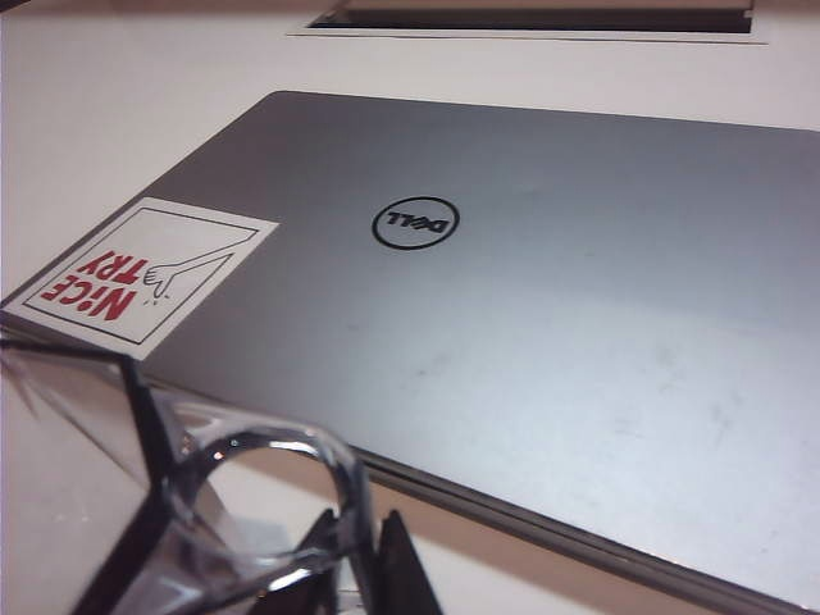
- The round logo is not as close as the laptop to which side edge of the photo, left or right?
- Right.
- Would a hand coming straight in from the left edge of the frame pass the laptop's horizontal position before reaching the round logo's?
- No.
